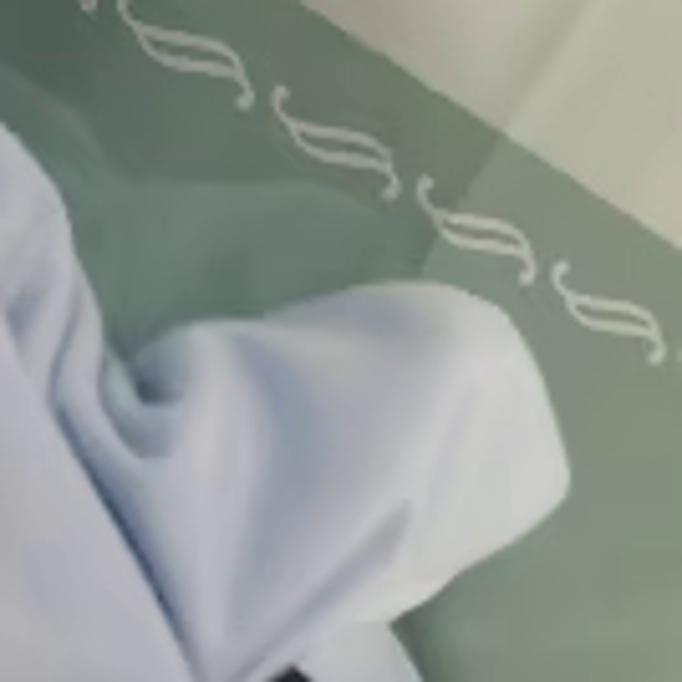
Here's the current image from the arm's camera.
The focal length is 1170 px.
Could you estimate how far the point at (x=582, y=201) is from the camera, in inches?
Roughly 10.1 in from the viewpoint.

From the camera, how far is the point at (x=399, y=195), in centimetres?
It's 24.9 cm away.

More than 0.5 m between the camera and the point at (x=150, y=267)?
No

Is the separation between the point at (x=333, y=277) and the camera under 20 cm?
No

